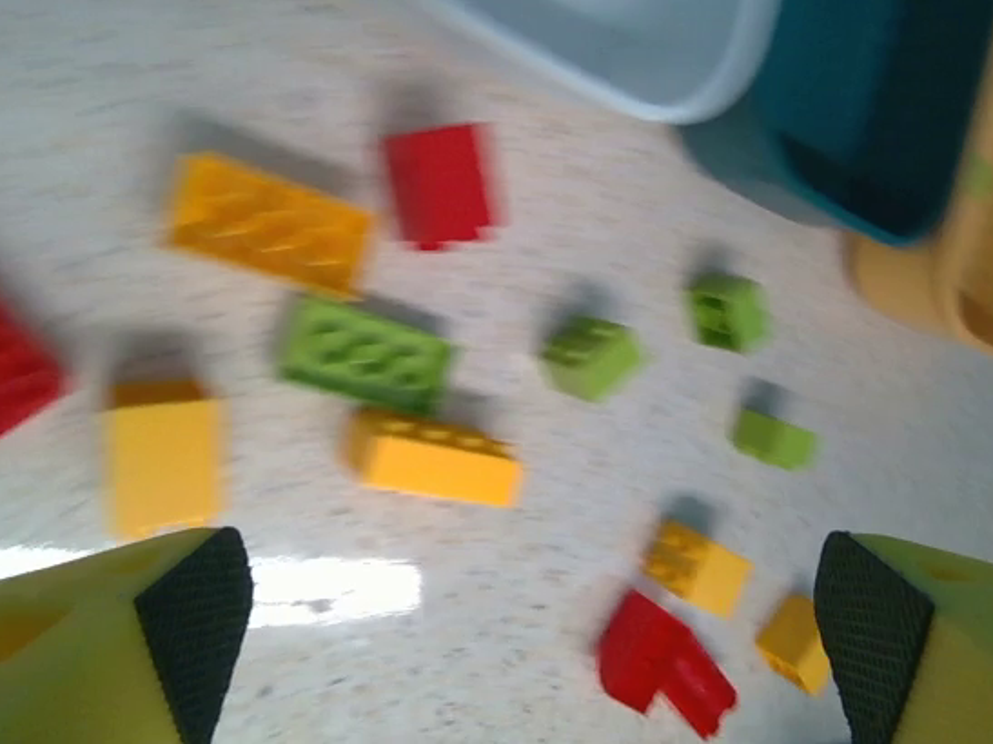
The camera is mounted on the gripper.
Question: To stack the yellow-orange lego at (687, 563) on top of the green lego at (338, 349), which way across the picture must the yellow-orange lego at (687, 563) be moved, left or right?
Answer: Left

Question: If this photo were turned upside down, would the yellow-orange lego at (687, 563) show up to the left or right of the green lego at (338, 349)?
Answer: Left

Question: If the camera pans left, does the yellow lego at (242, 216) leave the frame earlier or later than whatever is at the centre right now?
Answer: Later

